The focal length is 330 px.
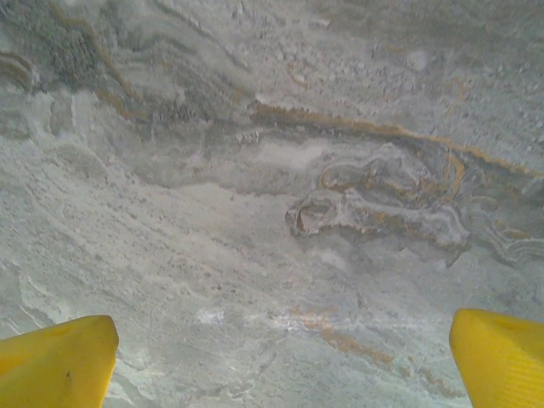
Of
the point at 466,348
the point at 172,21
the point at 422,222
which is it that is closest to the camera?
the point at 466,348

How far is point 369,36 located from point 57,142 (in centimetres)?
17.4

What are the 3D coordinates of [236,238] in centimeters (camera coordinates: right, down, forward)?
(-2.2, 1.9, 18.9)

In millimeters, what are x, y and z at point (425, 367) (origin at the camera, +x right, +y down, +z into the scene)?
(93, 102, 207)

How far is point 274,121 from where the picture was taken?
0.177 m

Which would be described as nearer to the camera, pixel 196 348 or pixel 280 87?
pixel 280 87

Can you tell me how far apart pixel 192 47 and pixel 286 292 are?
5.64 inches

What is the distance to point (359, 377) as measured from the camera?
0.680 feet

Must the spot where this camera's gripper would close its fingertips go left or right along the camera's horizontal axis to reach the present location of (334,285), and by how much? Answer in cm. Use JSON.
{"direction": "right", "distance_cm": 3.3}

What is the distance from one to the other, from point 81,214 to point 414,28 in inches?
8.04

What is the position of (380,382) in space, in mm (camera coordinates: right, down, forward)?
(66, 112, 208)

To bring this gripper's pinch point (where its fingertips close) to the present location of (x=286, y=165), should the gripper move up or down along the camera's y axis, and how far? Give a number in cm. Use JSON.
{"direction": "up", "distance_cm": 5.6}

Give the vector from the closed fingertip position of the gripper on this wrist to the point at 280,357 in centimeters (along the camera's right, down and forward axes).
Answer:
(0.2, 5.9, 11.0)

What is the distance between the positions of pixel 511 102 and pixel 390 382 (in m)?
0.179

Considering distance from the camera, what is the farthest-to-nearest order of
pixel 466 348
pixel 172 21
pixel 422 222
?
pixel 422 222 → pixel 172 21 → pixel 466 348

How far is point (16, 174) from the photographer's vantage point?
18.0cm

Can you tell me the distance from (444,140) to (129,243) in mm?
184

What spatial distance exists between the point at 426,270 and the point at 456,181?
5.4 centimetres

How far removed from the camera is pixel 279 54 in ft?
0.561

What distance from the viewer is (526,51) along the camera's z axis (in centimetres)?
17.3

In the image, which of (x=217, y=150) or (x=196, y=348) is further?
(x=196, y=348)

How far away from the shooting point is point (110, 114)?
17.5cm

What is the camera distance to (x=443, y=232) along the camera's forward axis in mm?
190

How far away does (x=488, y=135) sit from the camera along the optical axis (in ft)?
0.592

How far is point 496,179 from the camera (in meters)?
0.185

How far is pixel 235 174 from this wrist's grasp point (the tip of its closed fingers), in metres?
0.105

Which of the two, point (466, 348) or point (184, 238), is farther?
point (184, 238)
